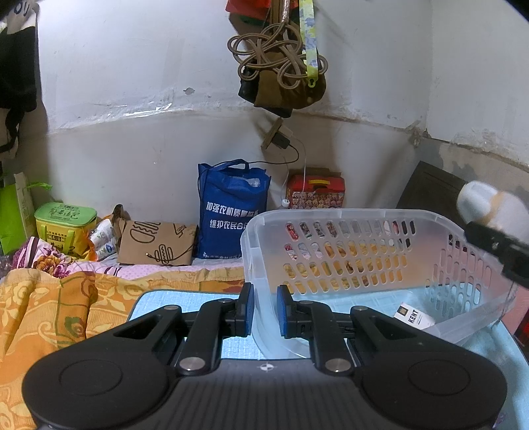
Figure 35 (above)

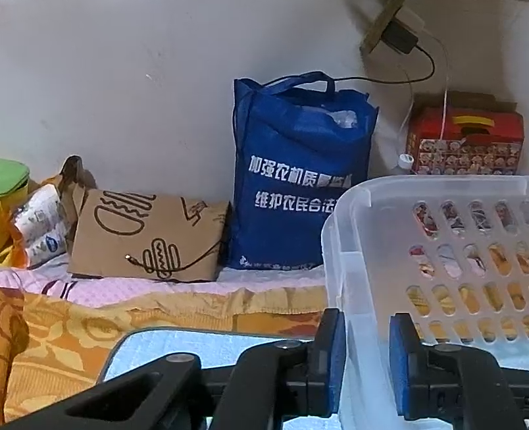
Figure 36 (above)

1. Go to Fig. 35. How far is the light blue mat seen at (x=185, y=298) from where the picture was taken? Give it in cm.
30.8 centimetres
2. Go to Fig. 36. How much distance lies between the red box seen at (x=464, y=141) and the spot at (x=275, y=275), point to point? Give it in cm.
46.9 centimetres
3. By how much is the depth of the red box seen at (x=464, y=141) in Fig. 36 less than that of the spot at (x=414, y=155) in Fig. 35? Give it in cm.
14.2 centimetres
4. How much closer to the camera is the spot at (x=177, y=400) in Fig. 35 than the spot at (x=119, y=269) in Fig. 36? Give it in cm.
83.9 centimetres
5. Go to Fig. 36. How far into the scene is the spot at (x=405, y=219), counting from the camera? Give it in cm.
24.2 centimetres
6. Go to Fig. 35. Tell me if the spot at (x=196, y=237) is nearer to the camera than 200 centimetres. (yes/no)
yes
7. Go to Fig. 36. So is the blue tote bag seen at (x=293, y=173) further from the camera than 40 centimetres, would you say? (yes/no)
yes
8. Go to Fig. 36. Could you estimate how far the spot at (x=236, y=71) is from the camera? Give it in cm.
88.3 centimetres
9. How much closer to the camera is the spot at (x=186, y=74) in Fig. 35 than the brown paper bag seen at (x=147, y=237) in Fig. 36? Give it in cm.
23.0 centimetres
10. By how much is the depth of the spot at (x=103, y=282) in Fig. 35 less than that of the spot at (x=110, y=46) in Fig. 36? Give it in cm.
21.9 centimetres
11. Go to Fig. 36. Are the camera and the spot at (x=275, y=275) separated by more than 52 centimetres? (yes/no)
yes
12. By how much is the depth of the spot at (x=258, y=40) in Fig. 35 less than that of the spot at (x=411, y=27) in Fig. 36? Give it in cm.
30.0 centimetres
